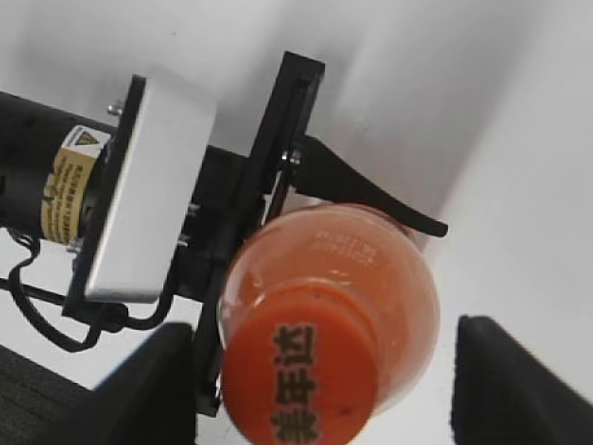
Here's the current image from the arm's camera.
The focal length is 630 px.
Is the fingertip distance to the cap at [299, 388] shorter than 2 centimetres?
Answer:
Yes.
